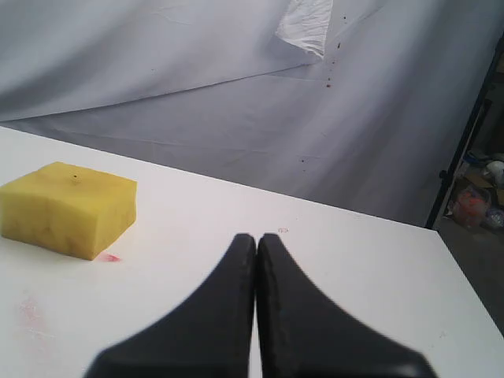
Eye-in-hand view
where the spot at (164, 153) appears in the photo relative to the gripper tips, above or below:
above
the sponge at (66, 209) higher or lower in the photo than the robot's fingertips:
higher
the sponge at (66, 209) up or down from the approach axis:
down
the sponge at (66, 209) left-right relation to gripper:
left
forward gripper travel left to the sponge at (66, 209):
0.249 m
